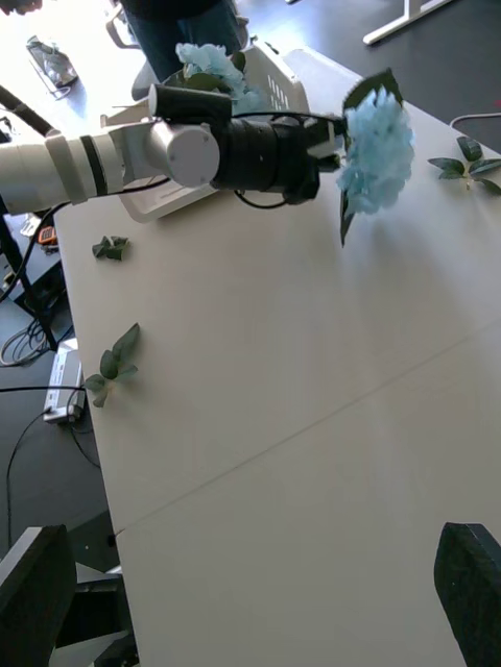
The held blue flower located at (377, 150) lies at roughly 51 centimeters from the camera.
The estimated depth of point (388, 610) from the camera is 37 centimeters.
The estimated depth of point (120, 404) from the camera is 58 centimeters.
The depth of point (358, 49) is 243 centimeters.
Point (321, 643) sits 37 centimeters from the camera.
